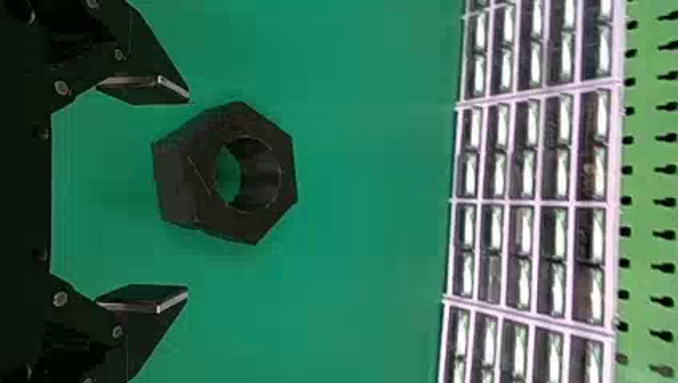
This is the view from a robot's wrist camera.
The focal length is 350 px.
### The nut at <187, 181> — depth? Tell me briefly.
The range from the camera to the nut at <187, 181> is 0.204 m.

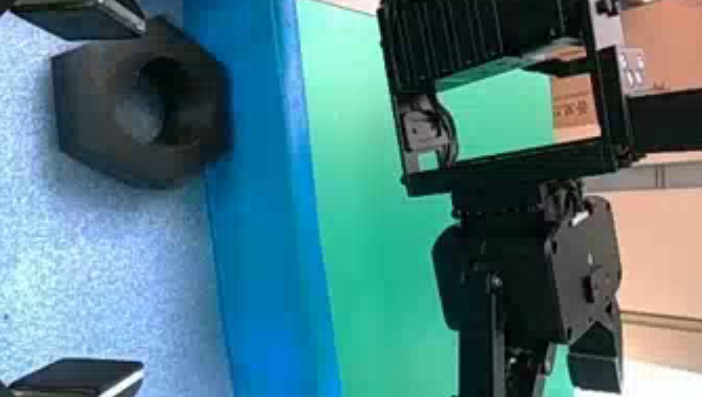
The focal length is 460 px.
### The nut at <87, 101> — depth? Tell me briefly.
The range from the camera to the nut at <87, 101> is 0.252 m.

